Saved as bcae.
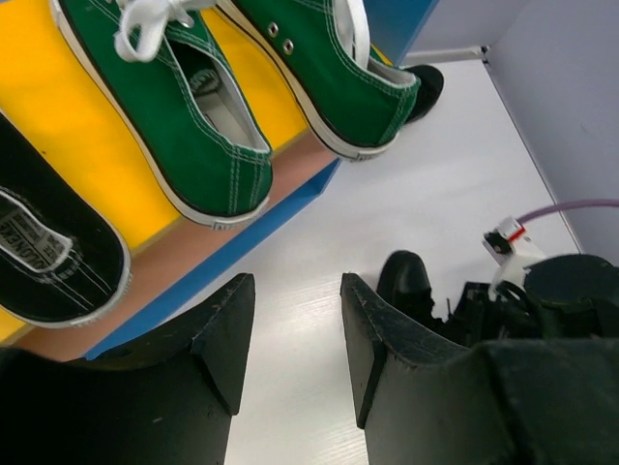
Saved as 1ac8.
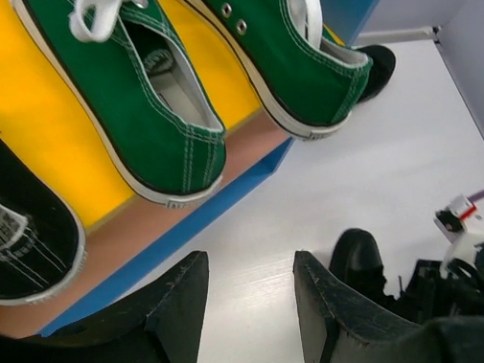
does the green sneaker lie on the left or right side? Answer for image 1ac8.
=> Left.
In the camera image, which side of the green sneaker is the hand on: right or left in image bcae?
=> Right.
